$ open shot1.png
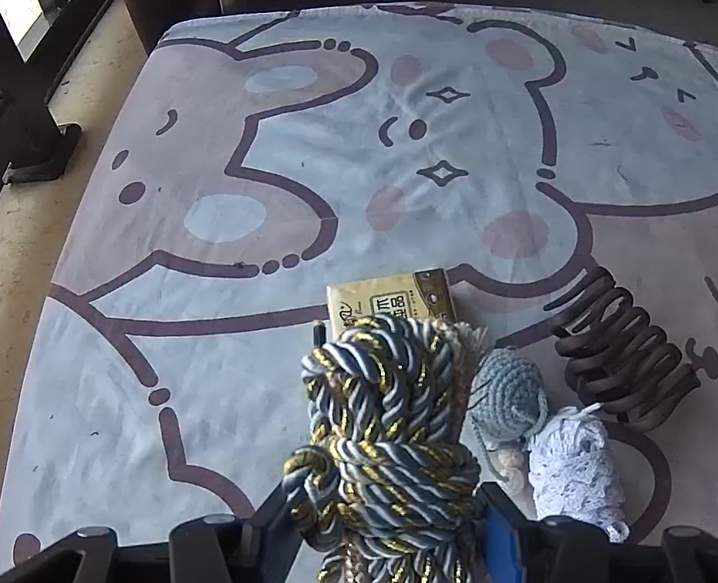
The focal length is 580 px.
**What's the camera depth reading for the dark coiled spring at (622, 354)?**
0.303 m

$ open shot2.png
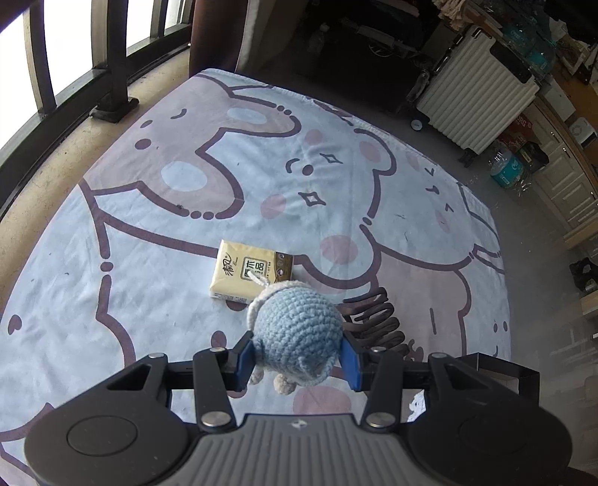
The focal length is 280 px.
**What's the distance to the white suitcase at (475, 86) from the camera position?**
0.704 m

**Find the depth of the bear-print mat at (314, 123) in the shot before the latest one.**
0.473 m

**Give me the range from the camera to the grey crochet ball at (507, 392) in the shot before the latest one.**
0.285 m

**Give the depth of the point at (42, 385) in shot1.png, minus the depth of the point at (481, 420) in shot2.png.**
0.312 m

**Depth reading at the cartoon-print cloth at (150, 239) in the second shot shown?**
0.267 m

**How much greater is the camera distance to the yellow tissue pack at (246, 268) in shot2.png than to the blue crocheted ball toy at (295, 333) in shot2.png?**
0.133 m

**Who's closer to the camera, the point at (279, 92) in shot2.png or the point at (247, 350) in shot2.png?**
the point at (247, 350) in shot2.png

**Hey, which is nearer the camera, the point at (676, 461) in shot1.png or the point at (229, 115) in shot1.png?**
the point at (676, 461) in shot1.png

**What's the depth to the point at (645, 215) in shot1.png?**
0.408 m

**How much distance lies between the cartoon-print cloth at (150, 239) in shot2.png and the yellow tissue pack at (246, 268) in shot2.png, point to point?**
0.114 m

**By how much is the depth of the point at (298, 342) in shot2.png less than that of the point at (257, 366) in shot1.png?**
0.230 m

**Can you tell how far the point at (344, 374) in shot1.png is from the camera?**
0.128 m

